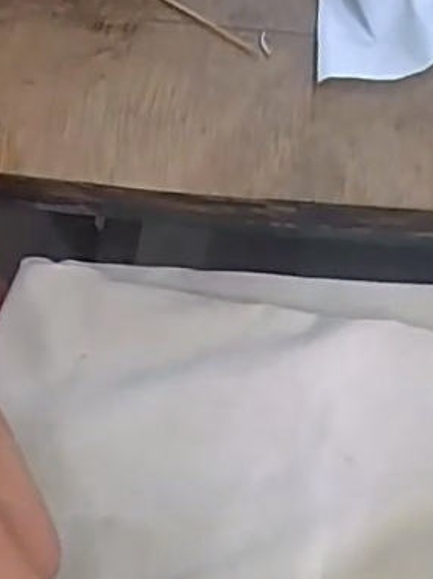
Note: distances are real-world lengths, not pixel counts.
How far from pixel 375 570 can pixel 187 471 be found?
0.161ft

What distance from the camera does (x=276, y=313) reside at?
0.237 meters

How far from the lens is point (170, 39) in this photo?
241 millimetres

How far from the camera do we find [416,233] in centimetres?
22.6

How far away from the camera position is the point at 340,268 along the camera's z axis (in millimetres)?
243

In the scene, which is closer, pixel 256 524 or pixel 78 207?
pixel 256 524

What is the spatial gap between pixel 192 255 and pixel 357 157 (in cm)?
5.5

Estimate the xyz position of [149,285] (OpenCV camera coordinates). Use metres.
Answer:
(-0.018, -0.001, 0.244)

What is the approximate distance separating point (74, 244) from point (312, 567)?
0.105m

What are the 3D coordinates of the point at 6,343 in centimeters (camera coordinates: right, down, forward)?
(-5.4, 1.3, 23.6)

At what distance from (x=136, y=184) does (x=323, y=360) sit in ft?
0.215

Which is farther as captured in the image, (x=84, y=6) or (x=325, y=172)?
(x=84, y=6)

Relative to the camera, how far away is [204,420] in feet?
0.727

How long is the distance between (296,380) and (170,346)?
0.035 meters

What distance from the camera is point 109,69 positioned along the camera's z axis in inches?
9.31

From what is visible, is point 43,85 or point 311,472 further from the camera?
point 43,85

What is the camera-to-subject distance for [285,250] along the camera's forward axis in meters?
0.239

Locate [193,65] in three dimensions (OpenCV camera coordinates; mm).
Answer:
(-7, -62, 237)

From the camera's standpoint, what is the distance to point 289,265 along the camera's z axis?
0.245 meters

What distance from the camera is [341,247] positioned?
23.6 cm

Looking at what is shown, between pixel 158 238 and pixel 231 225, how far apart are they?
0.072 ft
